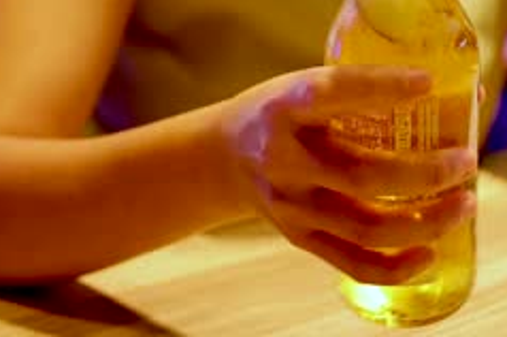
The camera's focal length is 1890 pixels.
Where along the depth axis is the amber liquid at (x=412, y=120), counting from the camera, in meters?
0.728
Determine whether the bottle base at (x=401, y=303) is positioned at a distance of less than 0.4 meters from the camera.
No.
